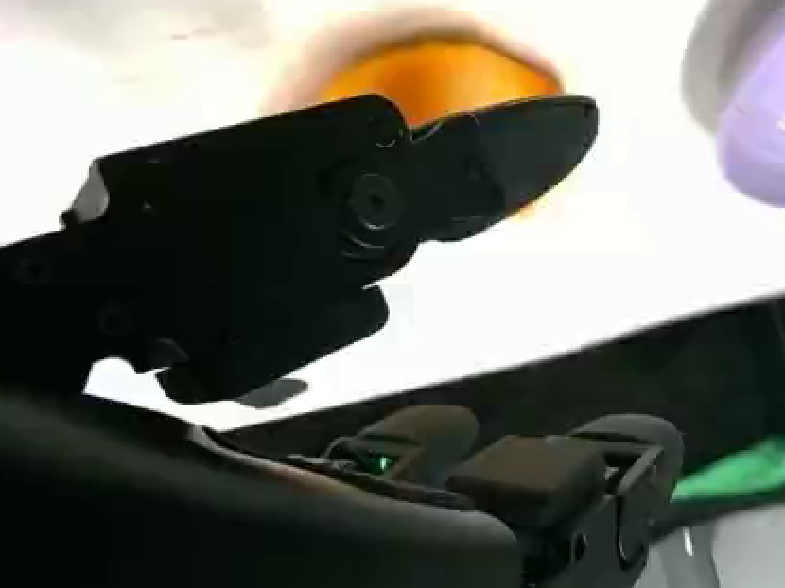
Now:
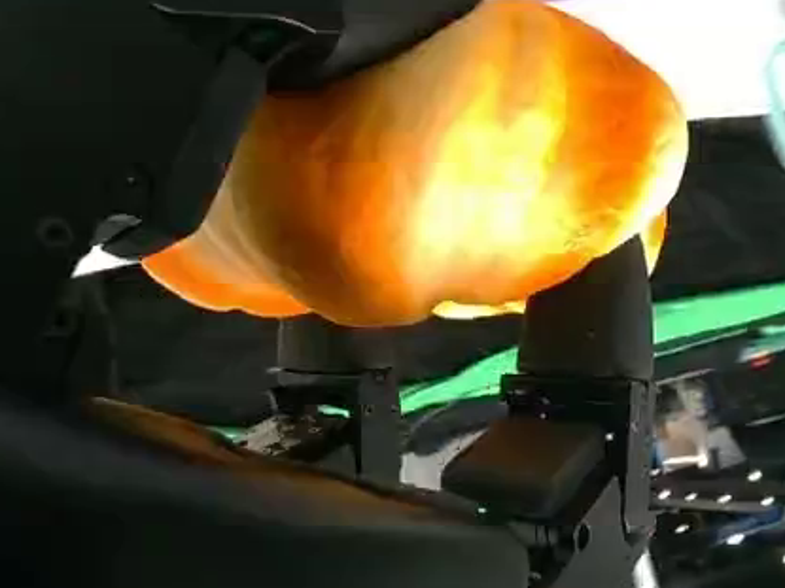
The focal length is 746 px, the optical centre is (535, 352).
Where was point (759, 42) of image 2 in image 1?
out of view
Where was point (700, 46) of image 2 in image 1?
out of view
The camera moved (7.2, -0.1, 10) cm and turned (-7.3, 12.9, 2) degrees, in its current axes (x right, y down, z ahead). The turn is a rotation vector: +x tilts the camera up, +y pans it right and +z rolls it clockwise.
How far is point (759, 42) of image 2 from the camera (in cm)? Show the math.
Same point in image 1: out of view, so can't triangulate
Depth ≈ 40.1 cm
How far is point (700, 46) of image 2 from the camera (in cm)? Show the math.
Same point in image 1: out of view, so can't triangulate
Depth ≈ 38.8 cm
